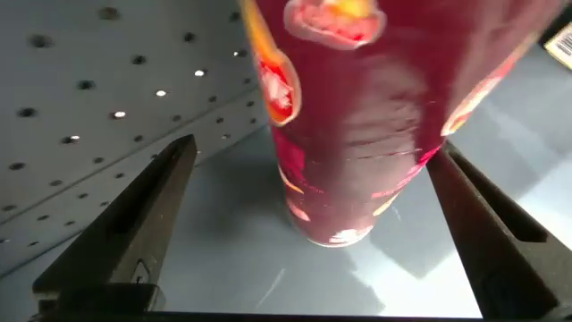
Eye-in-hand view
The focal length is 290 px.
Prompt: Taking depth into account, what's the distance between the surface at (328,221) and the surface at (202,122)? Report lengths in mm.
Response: 98 mm

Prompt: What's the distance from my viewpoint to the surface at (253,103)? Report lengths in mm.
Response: 199 mm

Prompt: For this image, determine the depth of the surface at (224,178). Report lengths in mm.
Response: 214 mm

